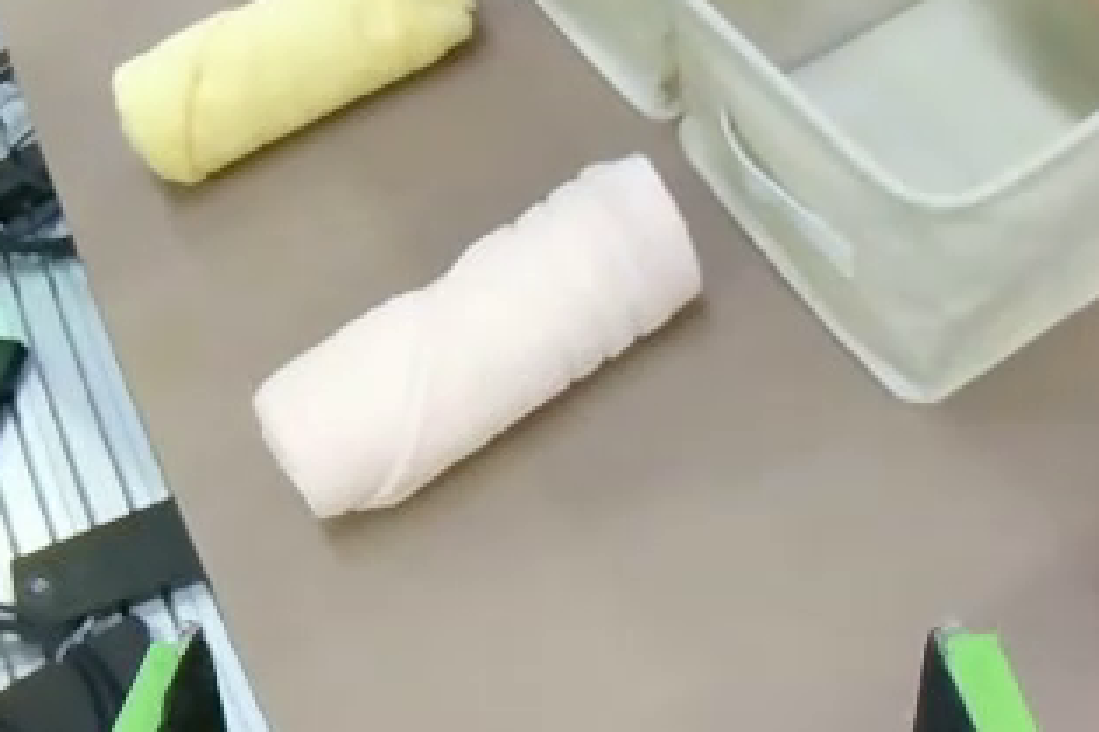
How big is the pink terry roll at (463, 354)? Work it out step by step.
Actual size ≈ 21.4 cm
Edges: (285, 471), (678, 215)
Size in the image = √((678 - 285)² + (471 - 215)²) = 469 px
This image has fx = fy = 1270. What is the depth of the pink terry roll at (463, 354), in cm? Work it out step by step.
Distance = focal length · actual size / size in the image = 1270 · 21.4 / 469 = 57.9 cm
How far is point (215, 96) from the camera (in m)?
0.702
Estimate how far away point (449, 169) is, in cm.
71.8
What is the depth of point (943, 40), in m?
0.694
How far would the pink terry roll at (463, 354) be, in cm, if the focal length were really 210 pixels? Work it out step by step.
Distance = focal length · actual size / size in the image = 210 · 21.4 / 469 = 9.6 cm
